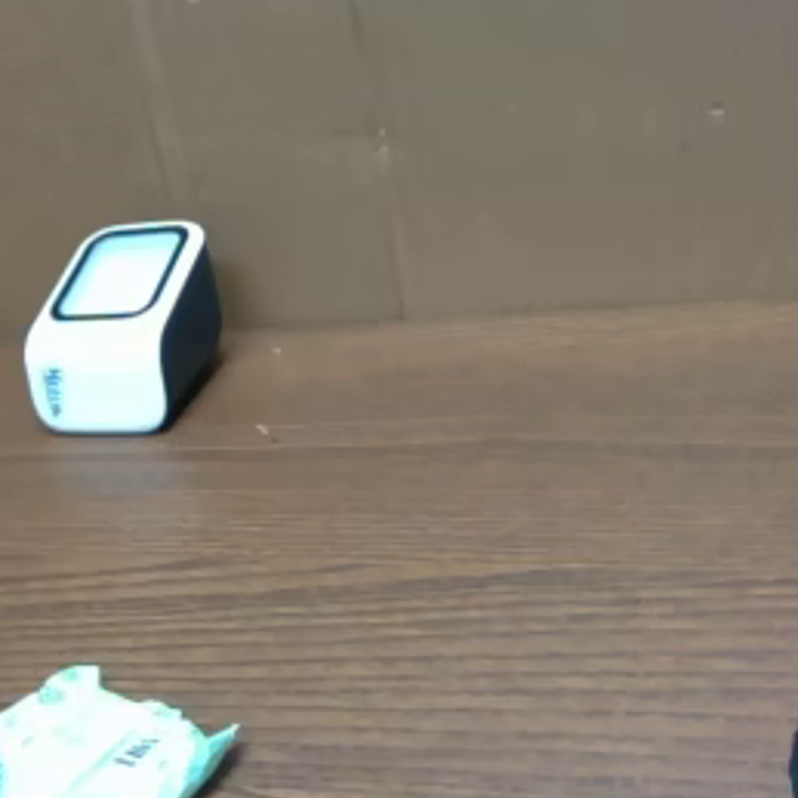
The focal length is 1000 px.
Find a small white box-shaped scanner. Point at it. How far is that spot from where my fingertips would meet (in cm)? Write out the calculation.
Where the fingertips would meet: at (318, 722), depth ≈ 9.5 cm
Small white box-shaped scanner: at (121, 349), depth ≈ 56.1 cm
Forward = object depth − fingertip depth = 56.1 − 9.5 = 46.6 cm
Right of the fingertips ≈ -11.1 cm
Down from the fingertips ≈ -3.8 cm
Total distance = √(forward² + right² + down²) = √(46.6² + (-11.1)² + (-3.8)²) = 48.1 cm
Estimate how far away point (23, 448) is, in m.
0.594
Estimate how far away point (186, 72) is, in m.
0.638
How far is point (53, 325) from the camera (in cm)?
58.6
